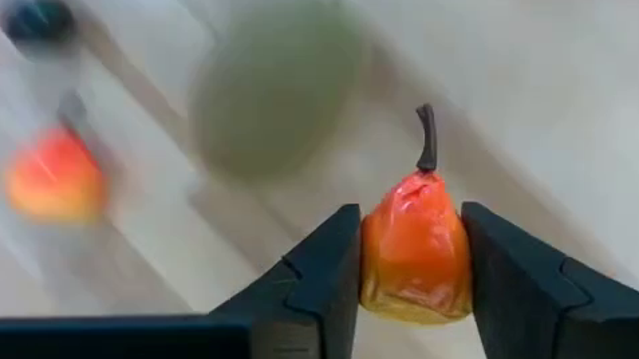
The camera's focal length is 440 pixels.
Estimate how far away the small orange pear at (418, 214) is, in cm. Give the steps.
Actual span: about 2.0 cm
Endpoints: (367, 214), (458, 214)
Apparent span = 458 - 367 = 91 px
Depth = focal length * actual span / apparent span = 440 * 2.0 / 91 = 9.7 cm
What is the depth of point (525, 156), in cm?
16.3
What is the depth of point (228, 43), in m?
0.176
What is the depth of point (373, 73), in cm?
17.0
